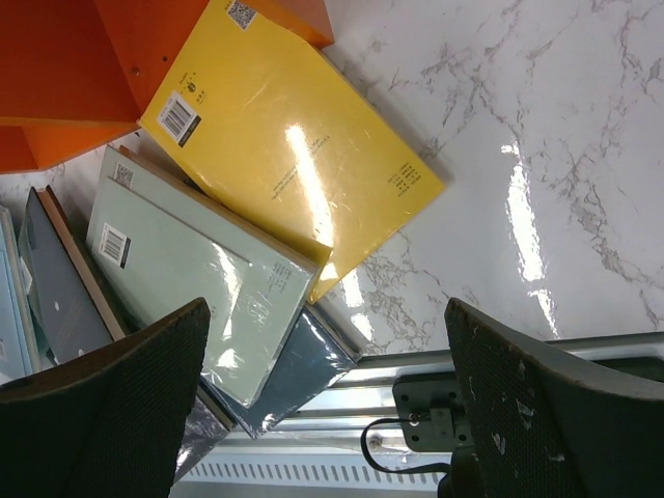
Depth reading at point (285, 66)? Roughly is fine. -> roughly 29 centimetres
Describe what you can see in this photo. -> Several books, some in shiny wrapping, lie in an overlapping group on a white marble-patterned surface, with part of an orange structure at the upper left. Two dark gripper fingers reach in from the lower edge. A metal rail and a black fitting with a cable run along the bottom.
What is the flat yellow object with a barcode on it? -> It is a book lying flat on the surface.
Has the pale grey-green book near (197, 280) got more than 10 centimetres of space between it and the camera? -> yes
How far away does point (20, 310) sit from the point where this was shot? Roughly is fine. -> roughly 44 centimetres
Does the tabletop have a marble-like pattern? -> Yes, it does.
